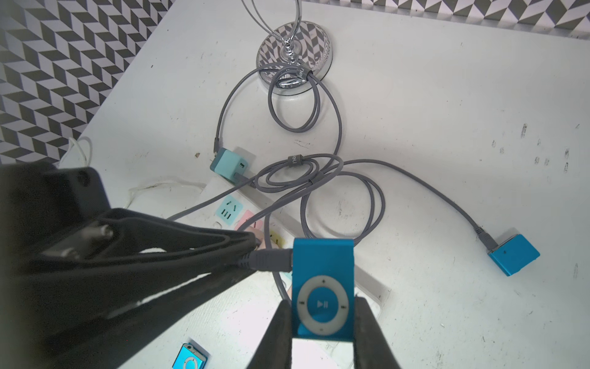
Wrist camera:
Give me the width of the teal charger, please. (Unit: inches) Number only. 2.0
